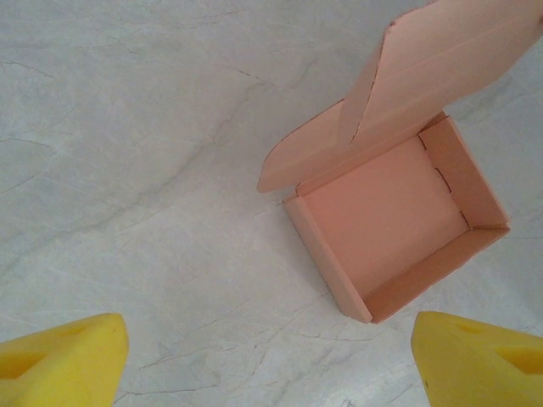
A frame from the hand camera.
Question: Still short of the paper box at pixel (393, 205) after the jaws advance 400 millimeters straight ahead? True or false?
Answer: False

Question: Looking at the image, how far left or right of the fingertips is the paper box in millimeters? Reply in plain English.
Answer: The left/right displacement of the paper box relative to the tool tip is 110 millimeters right.

